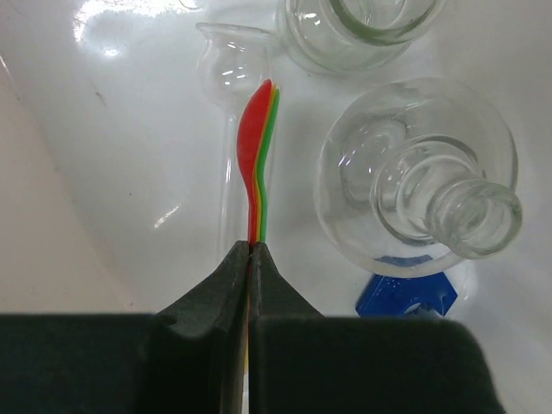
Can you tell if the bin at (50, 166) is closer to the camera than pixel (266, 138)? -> no
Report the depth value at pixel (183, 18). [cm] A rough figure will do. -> About 16 centimeters from the camera.
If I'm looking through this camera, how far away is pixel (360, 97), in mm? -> I'd say 175 millimeters.
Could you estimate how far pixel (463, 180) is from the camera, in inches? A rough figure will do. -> 4 inches from the camera.
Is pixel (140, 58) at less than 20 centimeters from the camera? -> yes
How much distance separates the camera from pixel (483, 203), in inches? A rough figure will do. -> Approximately 4 inches.
